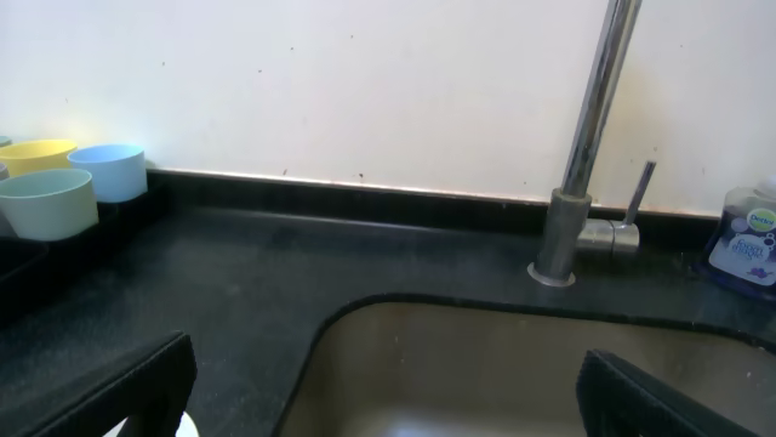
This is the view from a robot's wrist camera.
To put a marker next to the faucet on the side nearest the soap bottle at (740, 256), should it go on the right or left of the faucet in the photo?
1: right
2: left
1
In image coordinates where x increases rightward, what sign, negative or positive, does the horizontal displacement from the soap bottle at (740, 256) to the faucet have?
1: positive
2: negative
2
